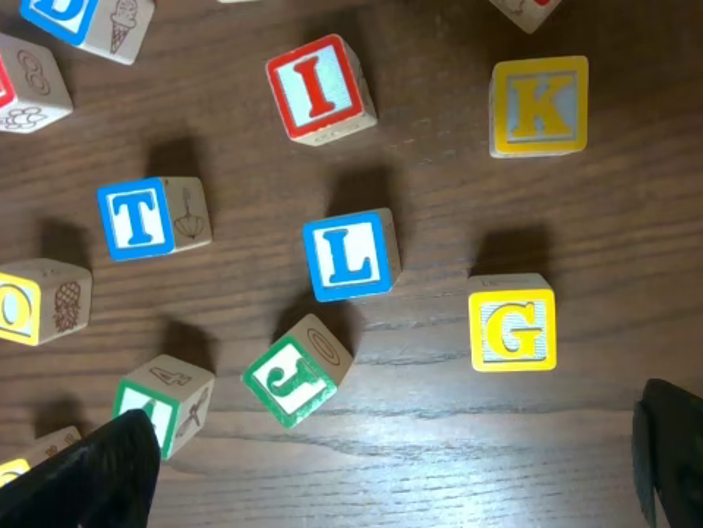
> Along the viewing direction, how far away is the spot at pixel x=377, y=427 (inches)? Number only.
8.6
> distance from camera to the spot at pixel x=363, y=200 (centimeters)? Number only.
20.3
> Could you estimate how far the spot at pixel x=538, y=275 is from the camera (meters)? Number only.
0.186
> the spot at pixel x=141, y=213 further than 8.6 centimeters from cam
yes
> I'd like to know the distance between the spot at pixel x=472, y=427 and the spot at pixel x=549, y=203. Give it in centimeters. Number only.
10.3
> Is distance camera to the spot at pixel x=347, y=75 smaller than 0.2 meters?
yes
